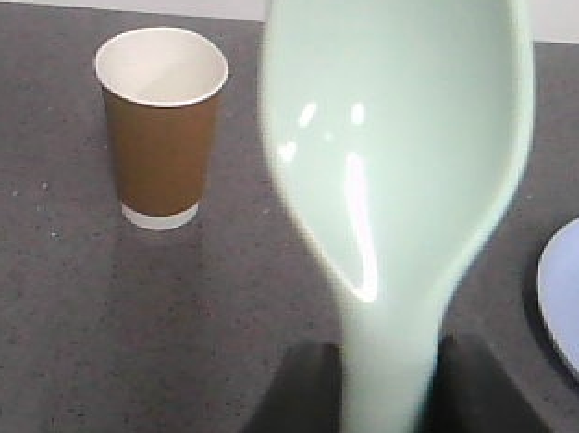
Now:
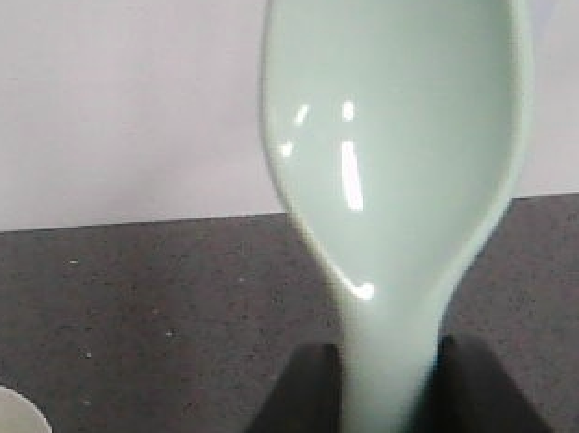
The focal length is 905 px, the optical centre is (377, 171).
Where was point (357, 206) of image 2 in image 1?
moved
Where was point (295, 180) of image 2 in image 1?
moved
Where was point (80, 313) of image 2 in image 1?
hidden
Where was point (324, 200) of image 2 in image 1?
moved
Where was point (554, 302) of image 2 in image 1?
[576, 107]
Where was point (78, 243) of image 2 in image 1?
[224, 27]
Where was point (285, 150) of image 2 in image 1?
moved
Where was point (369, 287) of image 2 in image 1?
moved
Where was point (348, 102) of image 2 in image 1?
moved
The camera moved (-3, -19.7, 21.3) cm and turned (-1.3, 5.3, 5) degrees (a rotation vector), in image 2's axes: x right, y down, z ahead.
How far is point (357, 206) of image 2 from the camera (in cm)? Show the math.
Same point in image 1: it moved, so can't triangulate
Depth ~ 12.4 cm
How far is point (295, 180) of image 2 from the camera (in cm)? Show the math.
Same point in image 1: it moved, so can't triangulate
Depth ~ 12.6 cm
